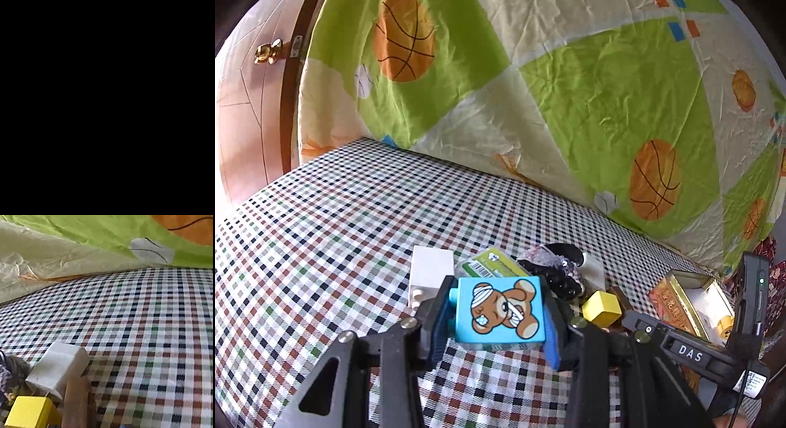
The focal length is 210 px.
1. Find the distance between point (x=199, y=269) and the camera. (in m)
0.305
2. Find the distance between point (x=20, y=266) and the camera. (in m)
0.336
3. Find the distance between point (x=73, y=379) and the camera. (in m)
0.146
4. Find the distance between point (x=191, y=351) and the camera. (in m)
0.174
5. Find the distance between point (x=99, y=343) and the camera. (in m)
0.210
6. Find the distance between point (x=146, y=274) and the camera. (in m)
0.318
